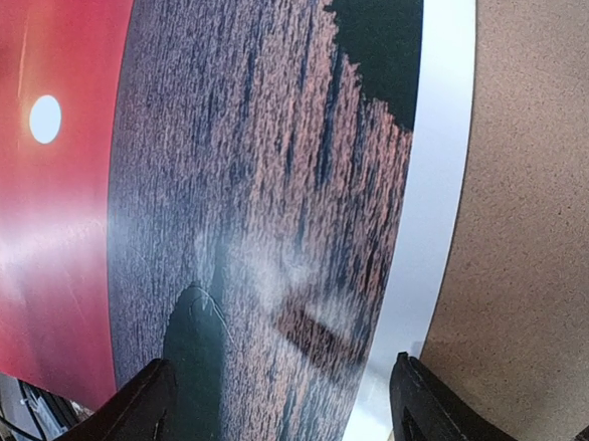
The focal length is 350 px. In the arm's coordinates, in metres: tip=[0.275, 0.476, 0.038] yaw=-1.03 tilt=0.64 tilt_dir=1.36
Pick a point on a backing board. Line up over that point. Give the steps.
Backing board: pixel (543, 163)
Where the gripper would land: (312, 352)
Offset right in the picture ~ 0.070 m
Offset up in the picture ~ 0.063 m
Picture right, in the arm's axes = (cos(yaw), sin(yaw)) = (cos(-1.03), sin(-1.03)) = (0.515, -0.857)
Picture up, in the arm's axes = (-sin(yaw), cos(yaw)) = (0.857, 0.515)
Move = offset right * picture right + offset up * picture up = 0.070 * (0.515, -0.857) + 0.063 * (0.857, 0.515) = (0.090, -0.028) m
Target = tip + move = (0.275, 0.476) + (0.090, -0.028) = (0.365, 0.448) m
Distance to move = sqrt(0.090**2 + (-0.028)**2) = 0.094 m
Lined up before the move (within 0.02 m)? 0.094 >= 0.02, so no
